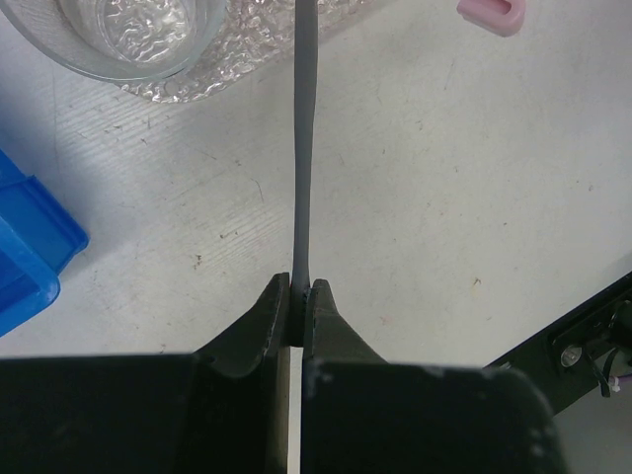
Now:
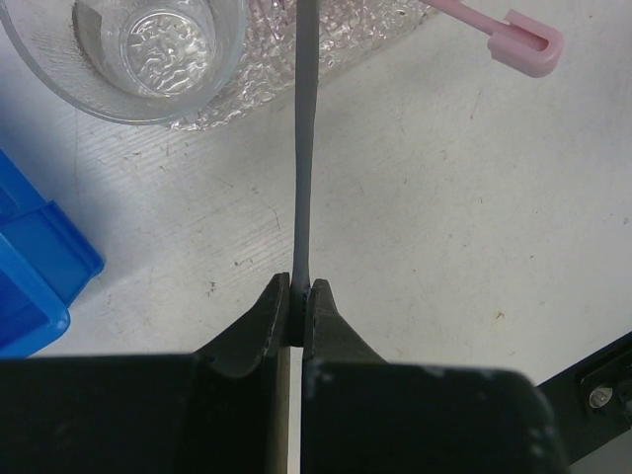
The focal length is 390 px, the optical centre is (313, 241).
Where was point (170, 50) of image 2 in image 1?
[148, 21]
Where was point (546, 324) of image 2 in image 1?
[520, 288]
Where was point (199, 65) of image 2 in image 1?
[178, 36]
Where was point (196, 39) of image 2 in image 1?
[173, 10]
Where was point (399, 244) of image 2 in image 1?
[379, 213]
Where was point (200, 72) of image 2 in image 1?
[179, 43]
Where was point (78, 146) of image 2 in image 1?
[57, 120]
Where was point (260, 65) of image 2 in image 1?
[239, 36]
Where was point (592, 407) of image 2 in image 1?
[564, 366]
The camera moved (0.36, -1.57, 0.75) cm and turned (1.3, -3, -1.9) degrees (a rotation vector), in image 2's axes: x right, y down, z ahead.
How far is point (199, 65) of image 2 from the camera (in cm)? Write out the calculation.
In image 1: (178, 36)
Lens distortion: small
Corrected for the turn = (178, 36) rotated by (-1.3, 3, 1.9) degrees = (208, 46)
Parallax in y = 46 - 65 = -19 px
Pixels from centre = 46 - 241 = -195 px
Depth = (focal length * move down - pixels from centre * move ahead) / parallax = (390 * (-1.57) - (-195) * 0.75) / (-19) = (-612.3 - (-146.25)) / (-19) = -466.05 / (-19) = 24.5 cm
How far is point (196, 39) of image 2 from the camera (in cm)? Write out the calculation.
In image 1: (173, 10)
Lens distortion: small
Corrected for the turn = (173, 10) rotated by (-1.3, 3, 1.9) degrees = (205, 21)
Parallax in y = 21 - 39 = -18 px
Pixels from centre = 21 - 241 = -220 px
Depth = (focal length * move down - pixels from centre * move ahead) / parallax = (390 * (-1.57) - (-220) * 0.75) / (-18) = (-612.3 - (-165)) / (-18) = -447.3 / (-18) = 24.9 cm
